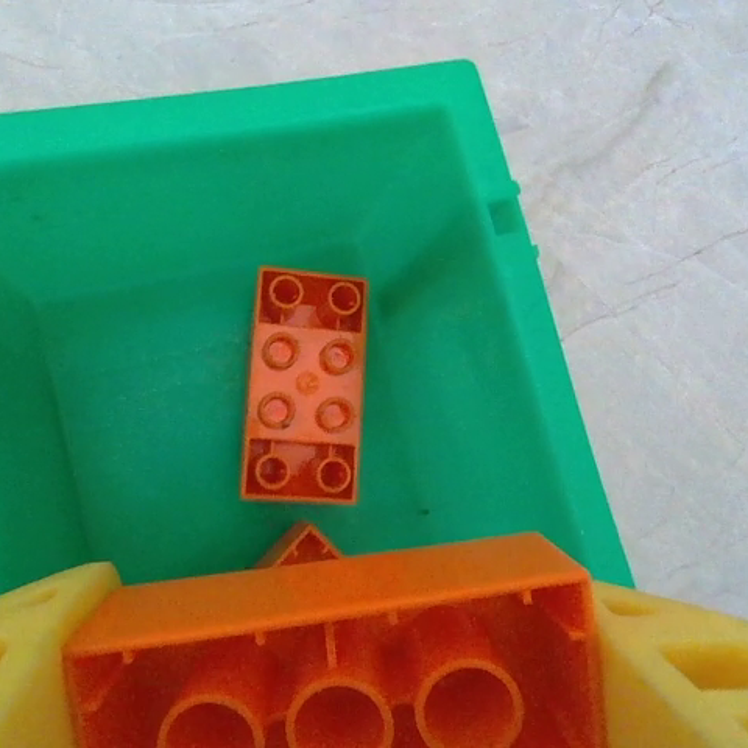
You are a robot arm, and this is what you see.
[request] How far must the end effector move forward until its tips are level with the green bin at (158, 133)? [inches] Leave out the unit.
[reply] 2.0
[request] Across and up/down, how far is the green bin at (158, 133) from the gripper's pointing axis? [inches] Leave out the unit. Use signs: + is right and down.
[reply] -1.3, -2.5
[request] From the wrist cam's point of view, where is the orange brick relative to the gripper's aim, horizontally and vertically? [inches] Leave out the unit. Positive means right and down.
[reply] -0.1, -0.7
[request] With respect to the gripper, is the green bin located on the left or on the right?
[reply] left
